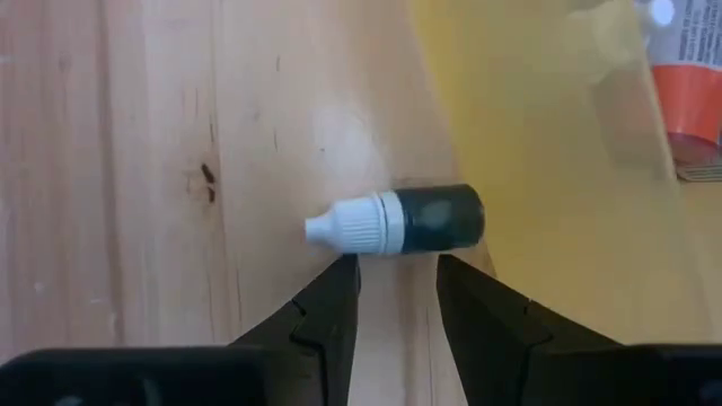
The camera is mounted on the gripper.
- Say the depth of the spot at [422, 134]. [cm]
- 11 centimeters
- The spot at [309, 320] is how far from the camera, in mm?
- 67 millimeters
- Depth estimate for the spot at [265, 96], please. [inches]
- 4 inches
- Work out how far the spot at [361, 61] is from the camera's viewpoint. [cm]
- 11 centimeters
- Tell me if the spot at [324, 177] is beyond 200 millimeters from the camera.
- no
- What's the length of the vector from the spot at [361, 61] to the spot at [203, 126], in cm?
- 5 centimeters
